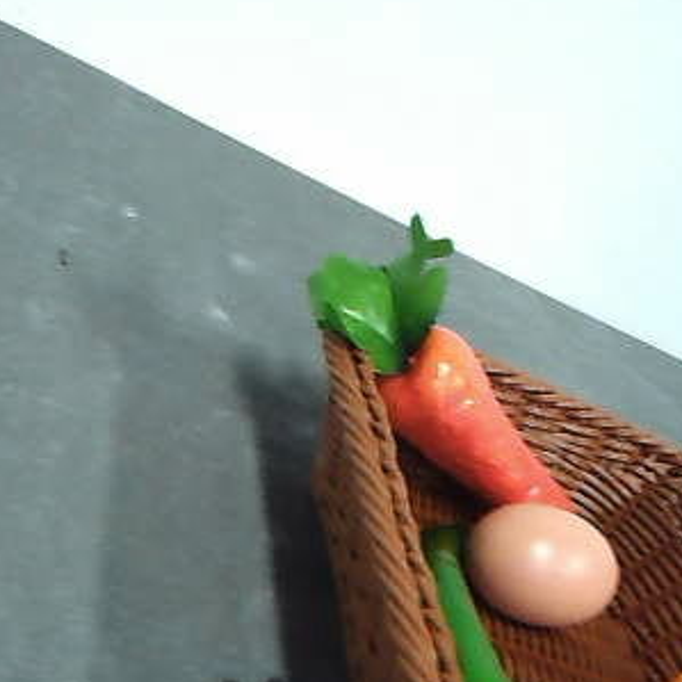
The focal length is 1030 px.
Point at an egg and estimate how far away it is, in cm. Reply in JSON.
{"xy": [539, 562], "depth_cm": 36.9}
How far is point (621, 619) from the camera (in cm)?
43.6
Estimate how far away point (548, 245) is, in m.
0.793
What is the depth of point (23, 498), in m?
0.331
